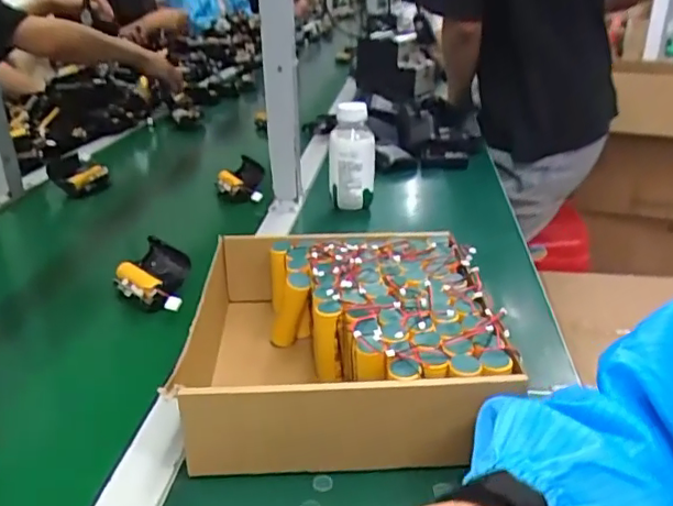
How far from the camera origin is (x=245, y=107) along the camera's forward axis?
1722mm

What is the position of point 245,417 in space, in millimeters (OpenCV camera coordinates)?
(-58, 105, 391)

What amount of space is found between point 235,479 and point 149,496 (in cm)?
5.6

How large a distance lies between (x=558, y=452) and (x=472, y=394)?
9.4 cm

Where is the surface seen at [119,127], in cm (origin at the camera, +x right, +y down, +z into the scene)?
(-47.2, -27.4, 132.8)

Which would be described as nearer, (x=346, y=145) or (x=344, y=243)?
(x=344, y=243)

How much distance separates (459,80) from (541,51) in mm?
172

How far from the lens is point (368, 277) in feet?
1.693

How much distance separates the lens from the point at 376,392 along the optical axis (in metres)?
0.386

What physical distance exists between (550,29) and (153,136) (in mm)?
882

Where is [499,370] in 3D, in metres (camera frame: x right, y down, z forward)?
(0.107, 0.077, 0.401)

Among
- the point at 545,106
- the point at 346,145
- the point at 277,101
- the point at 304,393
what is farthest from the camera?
the point at 545,106

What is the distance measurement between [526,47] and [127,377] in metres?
1.005

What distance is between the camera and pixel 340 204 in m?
0.835

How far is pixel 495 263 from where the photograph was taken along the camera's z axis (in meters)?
0.673

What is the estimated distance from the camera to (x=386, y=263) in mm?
537

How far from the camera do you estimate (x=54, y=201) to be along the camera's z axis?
3.282 feet

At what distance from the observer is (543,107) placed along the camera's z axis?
4.115 feet

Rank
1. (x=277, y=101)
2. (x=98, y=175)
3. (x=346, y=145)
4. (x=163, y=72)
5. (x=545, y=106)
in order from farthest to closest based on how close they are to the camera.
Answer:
1. (x=163, y=72)
2. (x=545, y=106)
3. (x=98, y=175)
4. (x=277, y=101)
5. (x=346, y=145)

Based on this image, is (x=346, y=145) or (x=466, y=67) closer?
(x=346, y=145)

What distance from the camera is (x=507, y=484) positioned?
27.9 cm

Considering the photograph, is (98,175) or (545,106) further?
(545,106)

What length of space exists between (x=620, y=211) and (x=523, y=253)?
113.3 centimetres
